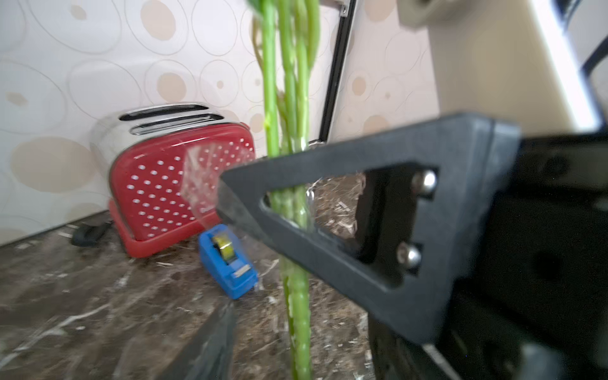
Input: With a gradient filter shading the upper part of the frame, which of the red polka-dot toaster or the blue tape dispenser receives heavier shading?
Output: the red polka-dot toaster
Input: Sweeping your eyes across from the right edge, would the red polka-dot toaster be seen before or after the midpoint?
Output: after
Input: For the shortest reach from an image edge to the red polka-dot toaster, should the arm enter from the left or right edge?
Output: left
